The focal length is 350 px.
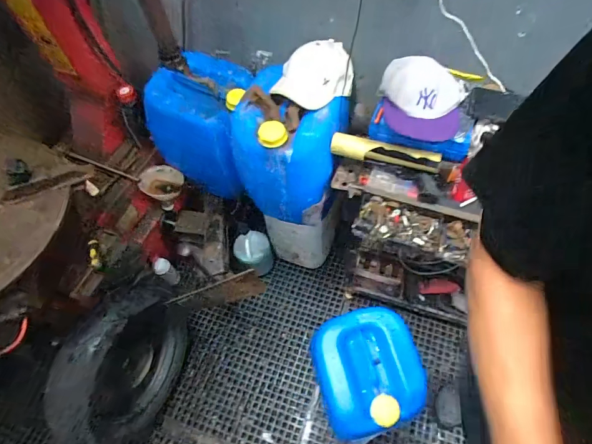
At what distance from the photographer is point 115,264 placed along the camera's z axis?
1.14 meters

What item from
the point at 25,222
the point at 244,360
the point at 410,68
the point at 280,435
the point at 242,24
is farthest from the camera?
the point at 244,360

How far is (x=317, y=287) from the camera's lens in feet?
4.89

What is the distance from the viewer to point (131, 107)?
1.20 m

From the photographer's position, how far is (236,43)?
1157 millimetres

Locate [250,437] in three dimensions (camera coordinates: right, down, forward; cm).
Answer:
(-15.8, 76.5, 126.4)

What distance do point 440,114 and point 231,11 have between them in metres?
0.67

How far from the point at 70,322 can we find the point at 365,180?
0.92 m

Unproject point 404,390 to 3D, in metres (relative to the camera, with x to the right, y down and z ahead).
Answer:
(0.299, 0.461, 0.945)

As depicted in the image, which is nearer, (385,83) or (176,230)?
(385,83)

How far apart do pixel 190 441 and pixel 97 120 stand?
3.768ft

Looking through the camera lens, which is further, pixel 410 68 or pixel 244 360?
pixel 244 360

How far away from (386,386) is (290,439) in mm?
511

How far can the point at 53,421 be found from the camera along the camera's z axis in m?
1.19

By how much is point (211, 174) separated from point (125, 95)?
35.3cm

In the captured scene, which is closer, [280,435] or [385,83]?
[385,83]

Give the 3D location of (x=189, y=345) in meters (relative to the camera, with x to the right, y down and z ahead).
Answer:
(-0.406, 0.475, 1.394)

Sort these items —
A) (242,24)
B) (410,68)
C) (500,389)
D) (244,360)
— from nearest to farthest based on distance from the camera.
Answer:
1. (500,389)
2. (410,68)
3. (242,24)
4. (244,360)

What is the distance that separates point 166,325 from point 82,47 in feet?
3.12

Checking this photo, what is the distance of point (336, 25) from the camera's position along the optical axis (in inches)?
43.46

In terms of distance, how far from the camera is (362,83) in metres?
1.05

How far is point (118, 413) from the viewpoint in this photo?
1238 millimetres

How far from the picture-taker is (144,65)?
1.19m
